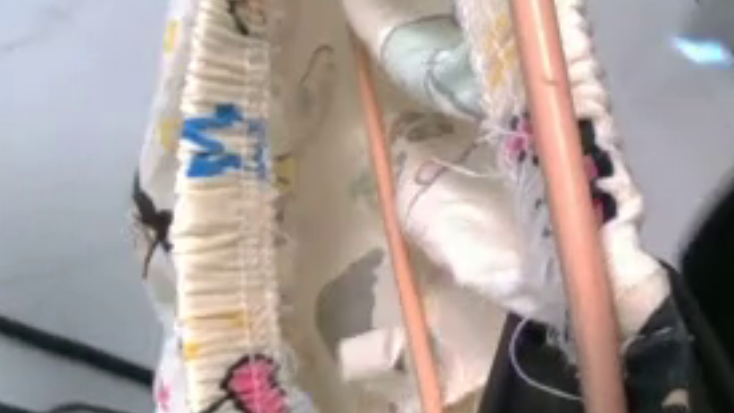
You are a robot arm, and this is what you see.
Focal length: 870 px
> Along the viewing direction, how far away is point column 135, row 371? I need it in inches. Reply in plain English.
That's 46 inches.
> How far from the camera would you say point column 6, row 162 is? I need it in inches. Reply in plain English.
It's 51 inches away.
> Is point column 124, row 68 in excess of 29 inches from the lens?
Yes
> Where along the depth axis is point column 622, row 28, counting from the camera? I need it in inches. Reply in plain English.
About 64 inches.
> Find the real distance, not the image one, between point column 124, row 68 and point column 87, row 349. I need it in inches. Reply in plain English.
I get 18 inches.
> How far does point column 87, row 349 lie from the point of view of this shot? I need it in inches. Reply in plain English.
The camera is 46 inches from point column 87, row 349.
